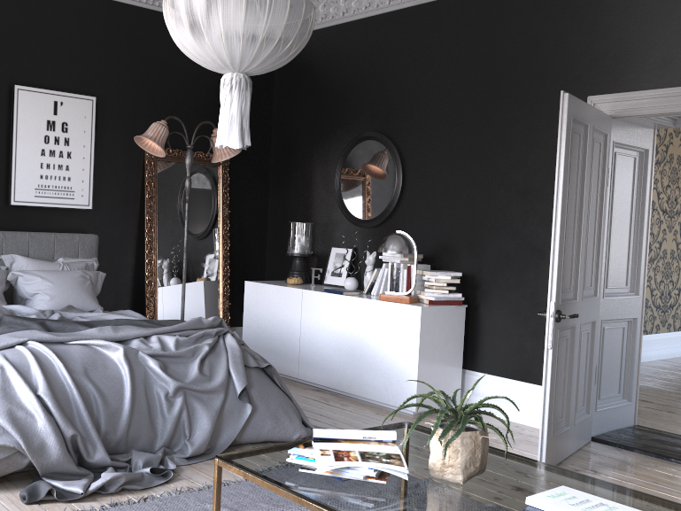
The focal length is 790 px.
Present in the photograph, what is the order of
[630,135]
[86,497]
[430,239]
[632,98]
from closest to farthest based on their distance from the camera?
[86,497], [632,98], [630,135], [430,239]

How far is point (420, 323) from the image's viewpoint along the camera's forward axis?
20.4 ft

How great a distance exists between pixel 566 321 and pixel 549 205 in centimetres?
129

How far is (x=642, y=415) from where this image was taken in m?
6.79

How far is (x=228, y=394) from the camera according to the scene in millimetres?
5092

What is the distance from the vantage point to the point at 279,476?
111 inches

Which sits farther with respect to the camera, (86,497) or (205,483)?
(205,483)

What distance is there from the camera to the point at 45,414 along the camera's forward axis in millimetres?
4194

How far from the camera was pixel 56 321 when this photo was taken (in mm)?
5198

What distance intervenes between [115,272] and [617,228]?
4574mm

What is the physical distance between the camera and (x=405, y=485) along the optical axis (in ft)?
9.22

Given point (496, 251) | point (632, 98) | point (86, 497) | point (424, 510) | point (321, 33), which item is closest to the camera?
point (424, 510)

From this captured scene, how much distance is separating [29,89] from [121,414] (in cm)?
363

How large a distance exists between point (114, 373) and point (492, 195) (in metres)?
3.41

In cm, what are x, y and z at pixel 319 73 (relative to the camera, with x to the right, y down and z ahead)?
(-22, -189, 816)

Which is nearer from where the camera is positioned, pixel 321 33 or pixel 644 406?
pixel 644 406

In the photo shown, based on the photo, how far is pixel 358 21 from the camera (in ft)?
25.4

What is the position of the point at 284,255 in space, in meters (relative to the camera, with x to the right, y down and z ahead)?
(-0.61, 0.00, 8.55)

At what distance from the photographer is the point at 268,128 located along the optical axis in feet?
28.6

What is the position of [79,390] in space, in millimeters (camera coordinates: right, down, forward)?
(-1511, 779, 4482)

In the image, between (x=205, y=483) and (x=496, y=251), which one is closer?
(x=205, y=483)

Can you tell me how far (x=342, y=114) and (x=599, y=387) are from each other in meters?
3.62

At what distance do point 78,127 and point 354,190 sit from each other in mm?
2670
